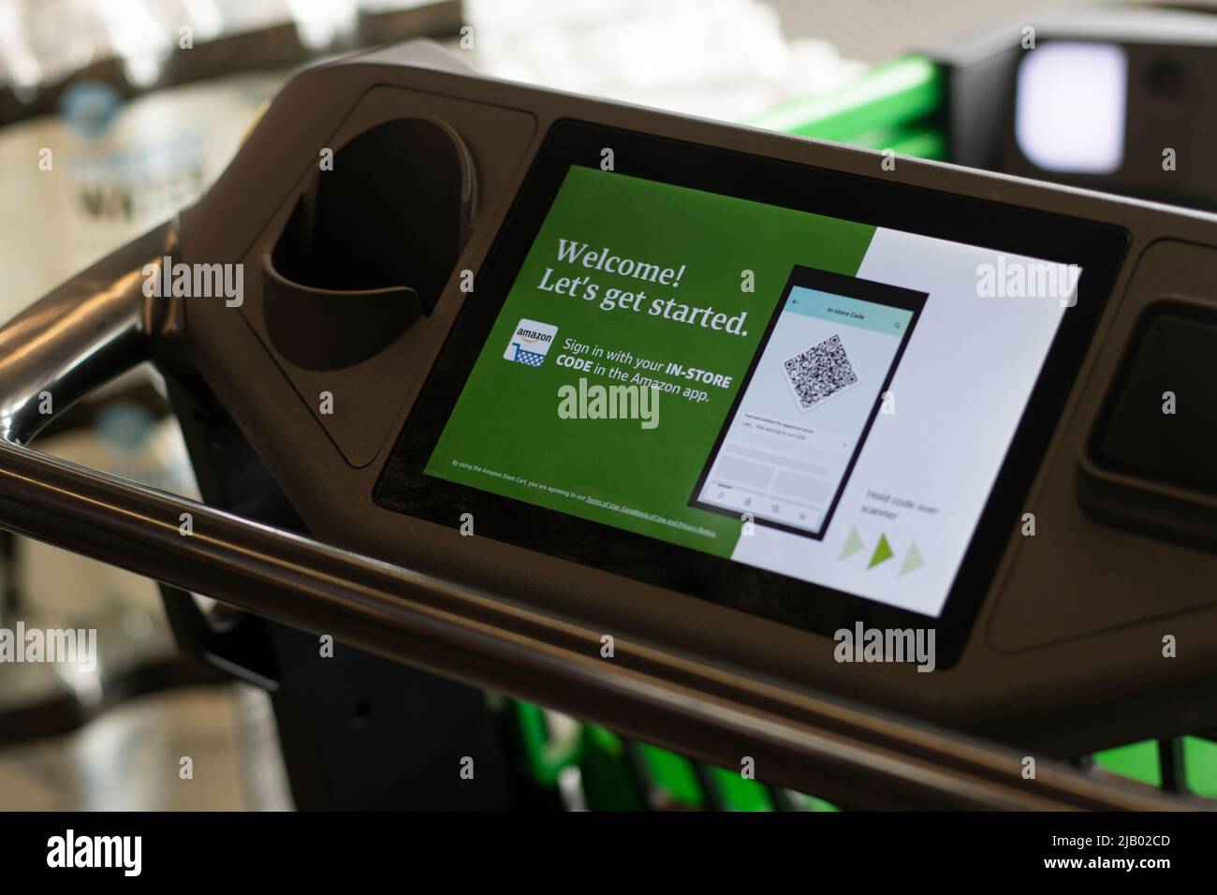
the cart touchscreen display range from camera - 66 centimeters
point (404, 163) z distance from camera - 74 centimeters
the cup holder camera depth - 74 centimeters
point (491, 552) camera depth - 68 centimeters
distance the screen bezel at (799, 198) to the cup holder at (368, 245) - 16 centimeters
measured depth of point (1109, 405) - 62 centimeters
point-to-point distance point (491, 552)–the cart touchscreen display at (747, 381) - 10 centimeters
